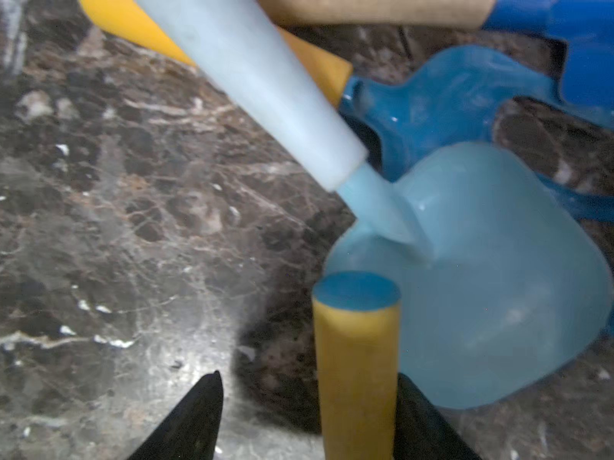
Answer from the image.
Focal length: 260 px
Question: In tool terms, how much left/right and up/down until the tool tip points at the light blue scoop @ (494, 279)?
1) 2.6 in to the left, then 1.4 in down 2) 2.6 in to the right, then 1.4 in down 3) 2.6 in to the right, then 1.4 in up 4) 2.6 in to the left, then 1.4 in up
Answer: 3

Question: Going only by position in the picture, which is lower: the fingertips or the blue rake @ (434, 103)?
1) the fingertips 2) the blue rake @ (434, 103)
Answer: 1

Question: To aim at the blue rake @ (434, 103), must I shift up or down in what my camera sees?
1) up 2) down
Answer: 1

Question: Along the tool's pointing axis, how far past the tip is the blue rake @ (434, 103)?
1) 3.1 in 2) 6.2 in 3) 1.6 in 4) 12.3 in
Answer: 3

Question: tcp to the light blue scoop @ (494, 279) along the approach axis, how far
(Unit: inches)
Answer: 0.4 in

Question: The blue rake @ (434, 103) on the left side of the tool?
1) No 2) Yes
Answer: 1

